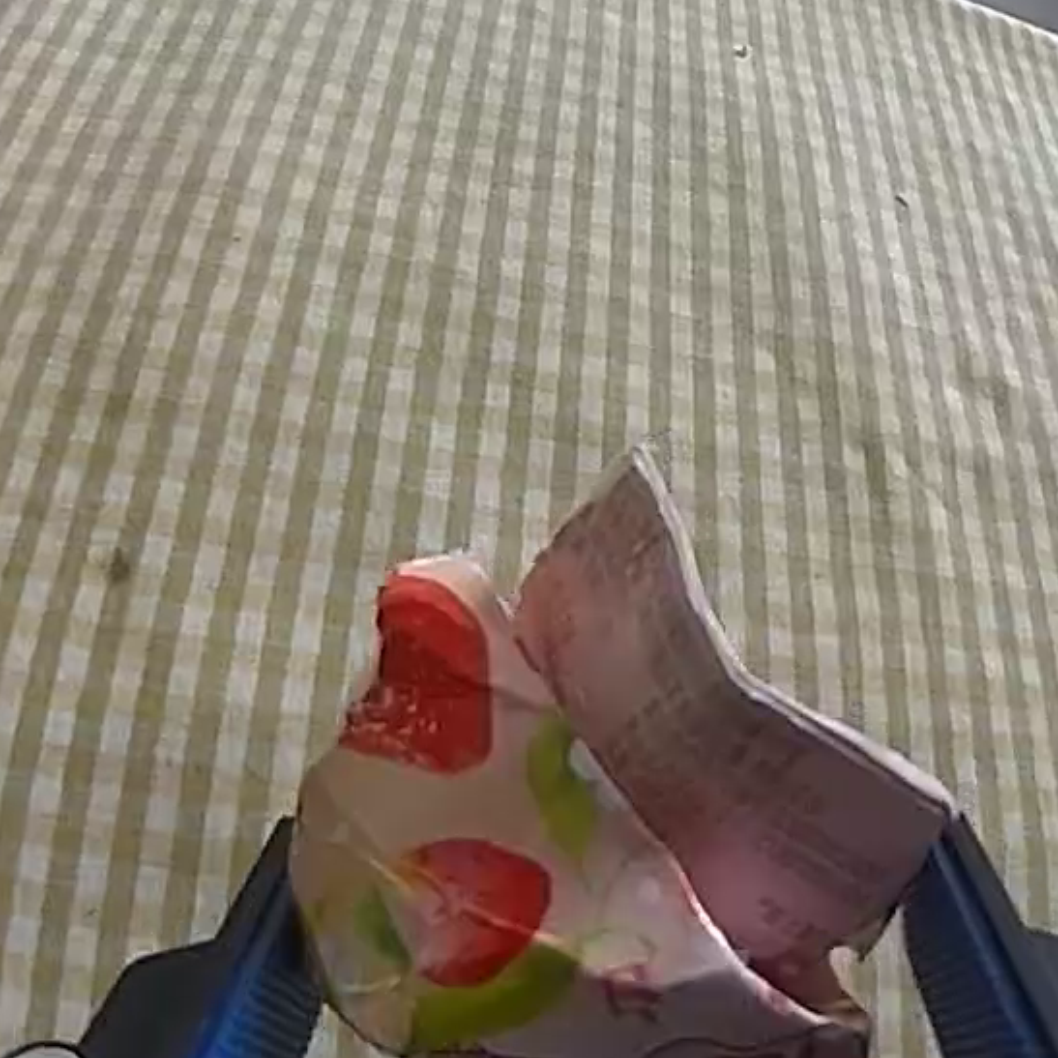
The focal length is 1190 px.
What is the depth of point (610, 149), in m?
0.297
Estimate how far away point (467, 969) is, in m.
0.091
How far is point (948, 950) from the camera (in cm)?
9.8
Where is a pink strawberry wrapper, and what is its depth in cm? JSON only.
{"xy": [498, 910], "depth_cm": 9.3}
